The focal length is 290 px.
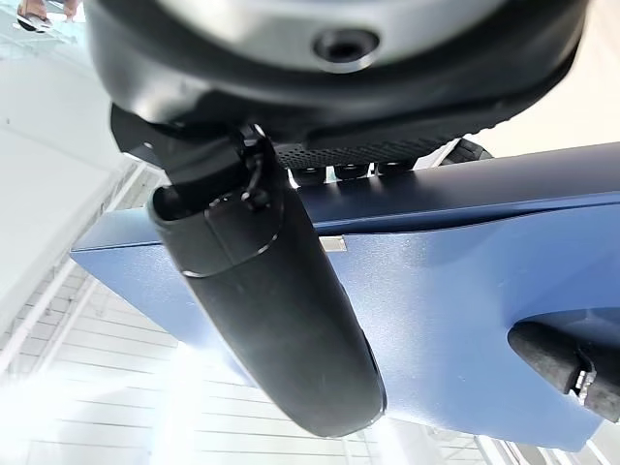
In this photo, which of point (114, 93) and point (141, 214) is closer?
point (114, 93)

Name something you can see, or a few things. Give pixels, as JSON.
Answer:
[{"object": "cover", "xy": [464, 271]}]

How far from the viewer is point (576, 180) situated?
79 mm

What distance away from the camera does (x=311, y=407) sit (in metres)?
0.084

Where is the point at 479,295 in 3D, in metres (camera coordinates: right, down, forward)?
(0.062, 0.019, 0.104)

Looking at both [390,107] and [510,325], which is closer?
[390,107]

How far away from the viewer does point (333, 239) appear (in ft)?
0.329

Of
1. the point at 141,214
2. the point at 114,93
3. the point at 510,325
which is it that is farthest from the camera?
the point at 141,214

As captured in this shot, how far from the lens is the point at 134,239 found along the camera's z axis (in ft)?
0.456

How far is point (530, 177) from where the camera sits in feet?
0.278

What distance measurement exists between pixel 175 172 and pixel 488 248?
0.292 ft

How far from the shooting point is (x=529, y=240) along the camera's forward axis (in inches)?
3.33

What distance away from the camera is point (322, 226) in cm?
9.9

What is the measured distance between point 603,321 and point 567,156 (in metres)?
0.059

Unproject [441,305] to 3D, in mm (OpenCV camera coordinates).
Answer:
(52, 24, 112)

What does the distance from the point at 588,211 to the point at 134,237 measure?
171 mm

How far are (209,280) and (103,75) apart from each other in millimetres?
44

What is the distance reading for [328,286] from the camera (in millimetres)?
69
